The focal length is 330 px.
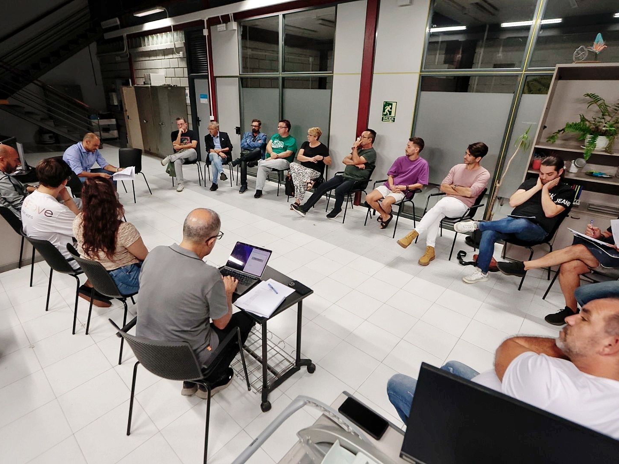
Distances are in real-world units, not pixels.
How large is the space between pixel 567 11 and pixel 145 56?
862cm

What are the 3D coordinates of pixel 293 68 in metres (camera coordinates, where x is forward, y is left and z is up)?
(5.66, 0.28, 2.81)

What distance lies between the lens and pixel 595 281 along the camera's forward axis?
3.07 meters

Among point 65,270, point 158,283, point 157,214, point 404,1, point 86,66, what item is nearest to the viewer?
point 158,283

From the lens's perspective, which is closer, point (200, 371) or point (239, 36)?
point (200, 371)

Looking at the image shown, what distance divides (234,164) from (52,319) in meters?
4.01

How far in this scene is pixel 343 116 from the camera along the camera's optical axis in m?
5.17

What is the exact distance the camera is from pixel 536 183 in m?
3.35

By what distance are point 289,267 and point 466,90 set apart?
303cm

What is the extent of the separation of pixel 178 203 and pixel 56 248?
3077mm

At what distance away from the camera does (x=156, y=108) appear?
319 inches

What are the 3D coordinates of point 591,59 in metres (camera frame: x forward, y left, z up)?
(3.39, -2.80, 1.72)

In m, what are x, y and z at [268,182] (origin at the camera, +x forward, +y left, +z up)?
(6.72, 0.85, 1.02)

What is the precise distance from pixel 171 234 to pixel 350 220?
8.20 ft

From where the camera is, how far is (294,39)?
5533mm

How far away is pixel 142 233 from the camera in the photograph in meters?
4.17

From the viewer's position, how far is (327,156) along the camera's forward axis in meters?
5.22

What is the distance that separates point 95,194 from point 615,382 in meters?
2.59

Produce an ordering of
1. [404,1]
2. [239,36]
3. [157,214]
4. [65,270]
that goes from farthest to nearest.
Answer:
[239,36] > [157,214] > [404,1] > [65,270]

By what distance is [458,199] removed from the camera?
382 centimetres

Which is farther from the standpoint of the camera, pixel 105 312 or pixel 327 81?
pixel 327 81

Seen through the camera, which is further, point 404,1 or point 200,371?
point 404,1

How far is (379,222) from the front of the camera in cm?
481
